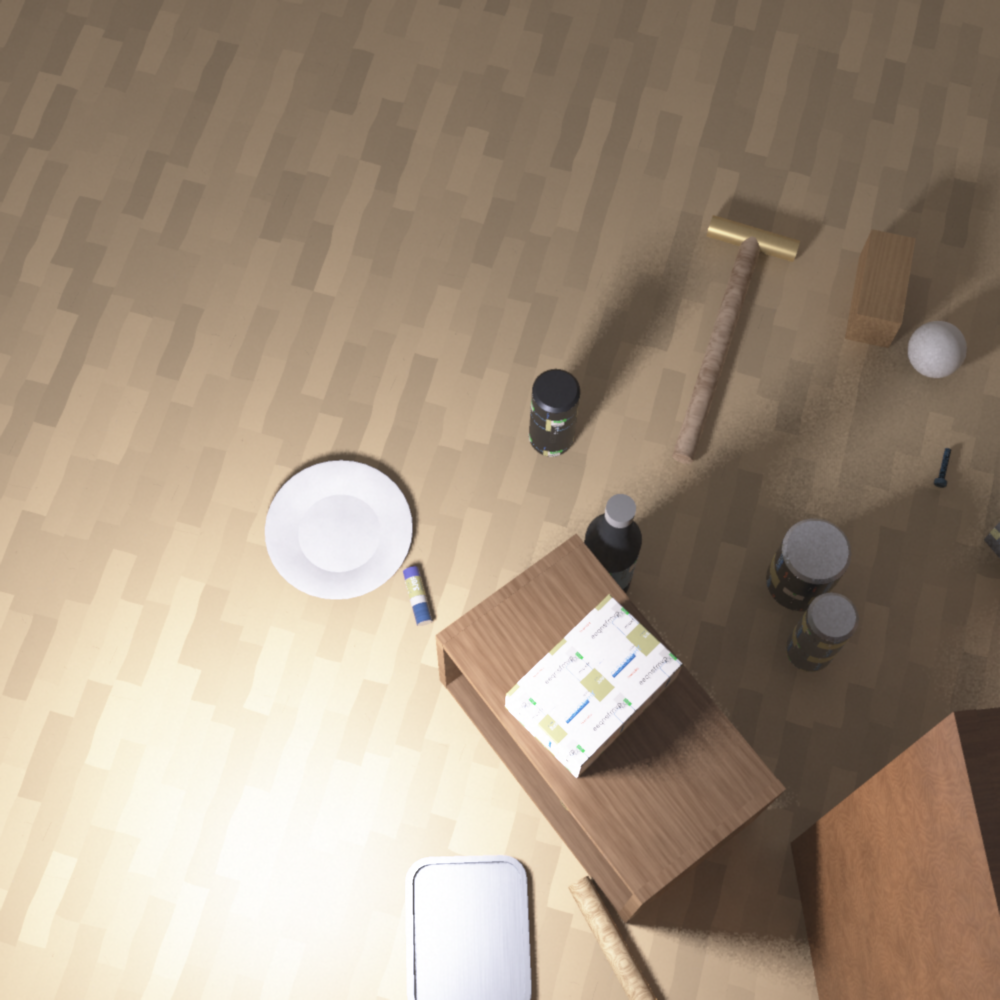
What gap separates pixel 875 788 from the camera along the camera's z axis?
132.4cm

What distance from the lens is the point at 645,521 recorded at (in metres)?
1.809

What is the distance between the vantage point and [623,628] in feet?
4.968

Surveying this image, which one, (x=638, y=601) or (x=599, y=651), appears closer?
(x=599, y=651)

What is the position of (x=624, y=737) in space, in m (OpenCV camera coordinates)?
(0.121, 0.231, 1.535)

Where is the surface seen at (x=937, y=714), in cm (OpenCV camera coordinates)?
(48.0, 23.6, 173.3)

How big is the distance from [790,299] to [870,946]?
820 mm

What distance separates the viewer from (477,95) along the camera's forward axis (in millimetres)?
2009

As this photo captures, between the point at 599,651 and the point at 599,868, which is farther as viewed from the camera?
the point at 599,868

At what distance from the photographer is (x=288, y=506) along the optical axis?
5.895 feet

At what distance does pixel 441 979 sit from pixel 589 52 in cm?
115.9

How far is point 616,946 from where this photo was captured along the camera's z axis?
5.309 feet

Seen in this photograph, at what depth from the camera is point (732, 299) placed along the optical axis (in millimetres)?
1882

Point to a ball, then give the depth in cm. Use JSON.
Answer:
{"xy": [937, 349], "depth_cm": 182.1}

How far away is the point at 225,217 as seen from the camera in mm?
1942

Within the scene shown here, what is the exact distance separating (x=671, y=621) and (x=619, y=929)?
341 millimetres

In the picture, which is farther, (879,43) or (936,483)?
(879,43)

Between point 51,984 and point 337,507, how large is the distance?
0.591 m

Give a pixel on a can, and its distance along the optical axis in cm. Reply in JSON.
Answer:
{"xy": [808, 563], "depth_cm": 167.7}
